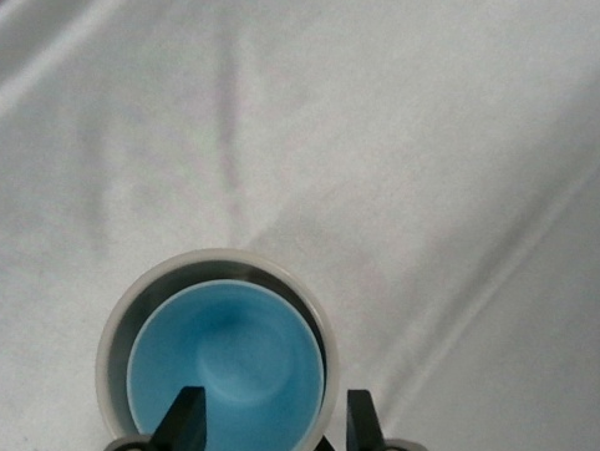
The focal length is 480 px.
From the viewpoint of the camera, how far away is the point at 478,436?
0.856ft

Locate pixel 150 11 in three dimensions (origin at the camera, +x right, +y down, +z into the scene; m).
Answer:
(-0.093, -0.132, 0.304)

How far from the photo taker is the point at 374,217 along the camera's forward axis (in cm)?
28.2

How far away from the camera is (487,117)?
0.292 meters

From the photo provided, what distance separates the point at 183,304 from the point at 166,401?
41mm

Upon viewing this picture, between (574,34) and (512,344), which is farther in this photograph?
(574,34)

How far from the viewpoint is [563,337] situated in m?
0.270

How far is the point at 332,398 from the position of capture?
18.4 cm

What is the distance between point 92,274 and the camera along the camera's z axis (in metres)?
0.277

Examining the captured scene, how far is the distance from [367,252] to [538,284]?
0.330ft

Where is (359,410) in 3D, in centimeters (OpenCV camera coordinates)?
(1.8, 5.5, 14.1)

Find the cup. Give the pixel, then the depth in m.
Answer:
(227, 370), 0.257 m

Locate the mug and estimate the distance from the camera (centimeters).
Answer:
(112,339), 18.7 centimeters

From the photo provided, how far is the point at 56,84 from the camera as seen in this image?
0.969 ft

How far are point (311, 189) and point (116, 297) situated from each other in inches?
5.04

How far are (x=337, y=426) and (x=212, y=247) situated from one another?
0.123 m

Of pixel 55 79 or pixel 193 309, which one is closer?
pixel 193 309

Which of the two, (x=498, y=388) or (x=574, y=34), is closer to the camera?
(x=498, y=388)

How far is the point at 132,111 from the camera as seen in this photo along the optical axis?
29.3 cm
